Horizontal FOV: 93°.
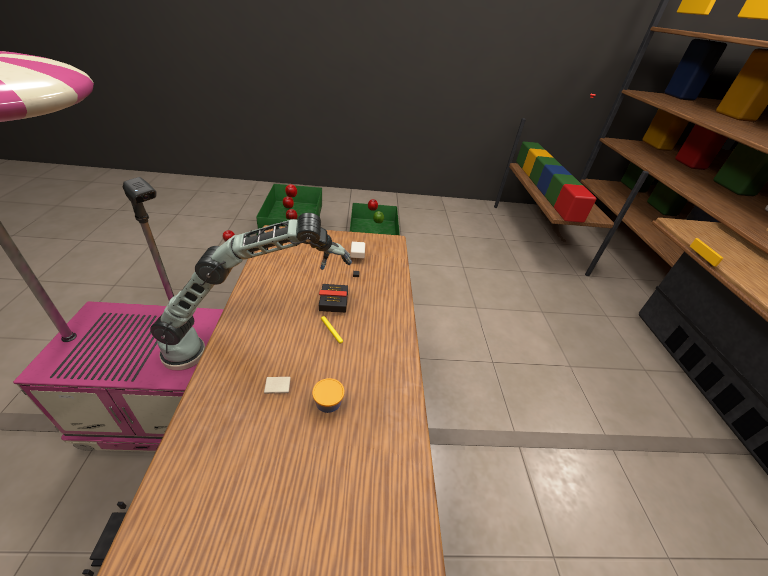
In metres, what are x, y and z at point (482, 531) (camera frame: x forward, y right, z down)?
(1.823, 0.496, 1.226)

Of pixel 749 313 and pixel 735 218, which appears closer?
pixel 749 313

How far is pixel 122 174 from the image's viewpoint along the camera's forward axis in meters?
4.45

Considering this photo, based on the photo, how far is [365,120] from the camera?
4.23 metres

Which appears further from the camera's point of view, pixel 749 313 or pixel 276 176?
pixel 276 176

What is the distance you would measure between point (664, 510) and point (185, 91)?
5.44 m

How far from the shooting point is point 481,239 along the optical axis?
4.08 m

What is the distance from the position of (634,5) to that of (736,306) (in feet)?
10.35

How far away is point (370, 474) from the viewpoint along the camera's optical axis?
1.16 meters

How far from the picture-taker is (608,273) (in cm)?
378.9

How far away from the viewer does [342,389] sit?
1319 millimetres

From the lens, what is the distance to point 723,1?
3.59 metres

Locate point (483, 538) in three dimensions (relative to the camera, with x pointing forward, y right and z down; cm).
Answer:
(180.0, 49.5, 124.5)

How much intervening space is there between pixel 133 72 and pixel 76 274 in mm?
2383

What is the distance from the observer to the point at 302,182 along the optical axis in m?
4.70

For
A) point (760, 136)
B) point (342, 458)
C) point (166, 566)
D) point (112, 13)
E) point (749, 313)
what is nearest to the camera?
point (166, 566)

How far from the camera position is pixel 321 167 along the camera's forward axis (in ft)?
15.02

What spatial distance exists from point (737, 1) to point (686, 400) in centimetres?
400.8

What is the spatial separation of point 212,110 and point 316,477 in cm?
435.1

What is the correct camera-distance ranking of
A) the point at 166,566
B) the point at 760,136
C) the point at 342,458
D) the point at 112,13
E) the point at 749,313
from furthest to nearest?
1. the point at 112,13
2. the point at 760,136
3. the point at 749,313
4. the point at 342,458
5. the point at 166,566

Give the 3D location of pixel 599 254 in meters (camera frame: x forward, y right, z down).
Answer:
(3.527, 2.100, -0.326)

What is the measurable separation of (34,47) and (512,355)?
5558mm

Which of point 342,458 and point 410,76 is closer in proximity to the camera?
point 342,458
